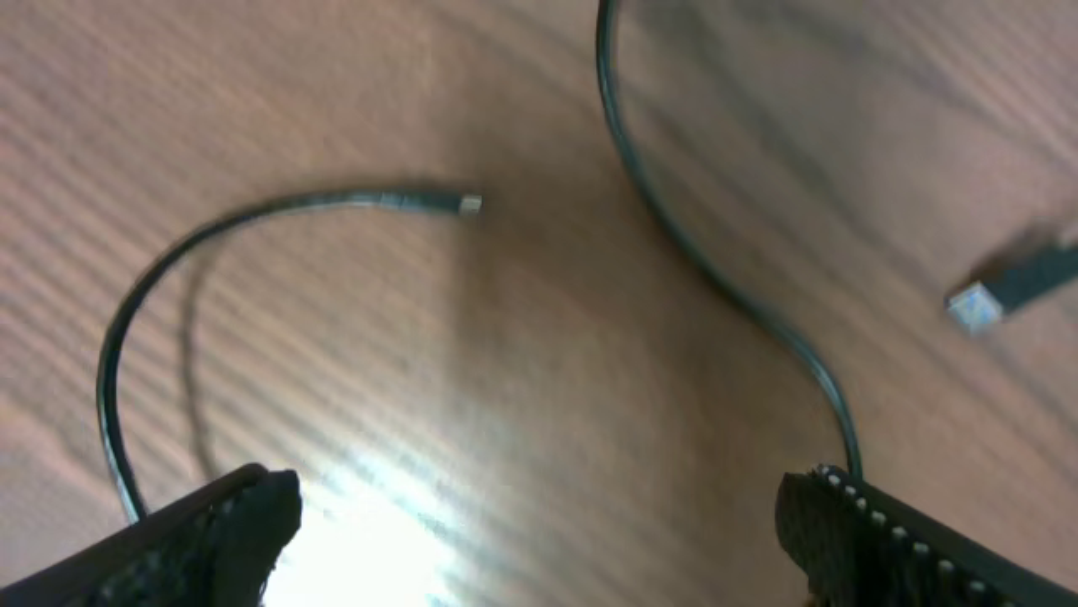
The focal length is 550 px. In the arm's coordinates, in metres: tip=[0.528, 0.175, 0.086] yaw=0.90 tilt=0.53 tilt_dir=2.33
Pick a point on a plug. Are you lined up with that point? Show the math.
Plug: at (1011, 287)
Spot straight below the gripper: (517, 420)
Gap right in the picture: about 0.176 m
Gap up in the picture: about 0.048 m
Picture right, in the arm's axes = (cos(yaw), sin(yaw)) = (cos(0.90), sin(0.90)) = (0.622, 0.783)
Picture up, in the arm's axes = (-sin(yaw), cos(yaw)) = (-0.783, 0.622)
Move = gap right * picture right + gap up * picture up = 0.176 * (0.622, 0.783) + 0.048 * (-0.783, 0.622) = (0.072, 0.168) m
Goal = tip + move = (0.528, 0.175) + (0.072, 0.168) = (0.600, 0.343) m
Distance to move = sqrt(0.072^2 + 0.168^2) = 0.183 m
Lined up (within 0.02 m)? 0.183 >= 0.02, so no
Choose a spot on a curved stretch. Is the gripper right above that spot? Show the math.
Curved stretch: at (708, 270)
Spot straight below the gripper: (517, 420)
Gap right in the picture: about 0.066 m
Gap up in the picture: about 0.051 m
Picture right, in the arm's axes = (cos(yaw), sin(yaw)) = (cos(0.90), sin(0.90)) = (0.622, 0.783)
Picture up, in the arm's axes = (-sin(yaw), cos(yaw)) = (-0.783, 0.622)
Move = gap right * picture right + gap up * picture up = 0.066 * (0.622, 0.783) + 0.051 * (-0.783, 0.622) = (0.001, 0.083) m
Goal = tip + move = (0.528, 0.175) + (0.001, 0.083) = (0.529, 0.258) m
Distance to move = sqrt(0.001^2 + 0.083^2) = 0.083 m
Lined up (within 0.02 m)? 0.083 >= 0.02, so no
